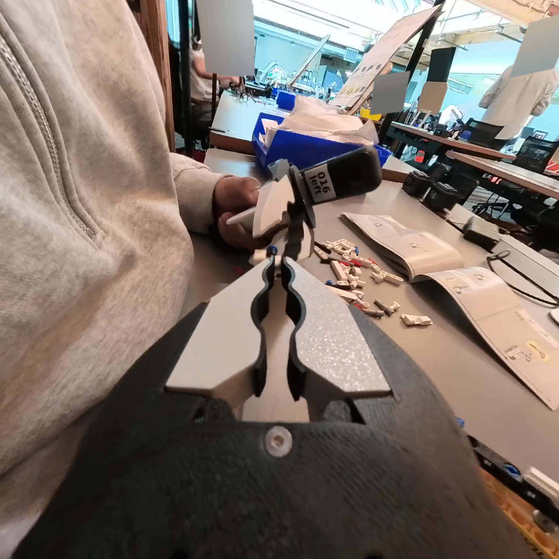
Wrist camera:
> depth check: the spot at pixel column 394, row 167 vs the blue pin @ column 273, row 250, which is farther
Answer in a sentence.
Measured from the camera, the farther of the spot at pixel column 394, row 167 and the blue pin @ column 273, row 250 is the spot at pixel column 394, row 167.
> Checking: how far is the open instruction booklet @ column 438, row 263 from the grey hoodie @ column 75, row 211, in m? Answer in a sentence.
The open instruction booklet @ column 438, row 263 and the grey hoodie @ column 75, row 211 sit about 0.422m from each other.
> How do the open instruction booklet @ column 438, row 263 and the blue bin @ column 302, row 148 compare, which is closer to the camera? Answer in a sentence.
Between the open instruction booklet @ column 438, row 263 and the blue bin @ column 302, row 148, the one that comes first in depth is the open instruction booklet.
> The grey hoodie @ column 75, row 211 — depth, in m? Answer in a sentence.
The distance between the camera and the grey hoodie @ column 75, row 211 comes out to 0.143m.
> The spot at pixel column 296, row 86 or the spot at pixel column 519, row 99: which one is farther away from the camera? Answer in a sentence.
Comparing how far the spot at pixel column 296, row 86 and the spot at pixel column 519, row 99 are from the camera, the farther is the spot at pixel column 296, row 86.
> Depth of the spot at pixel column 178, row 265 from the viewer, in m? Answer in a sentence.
From where the picture was taken, the spot at pixel column 178, row 265 is about 0.202m away.
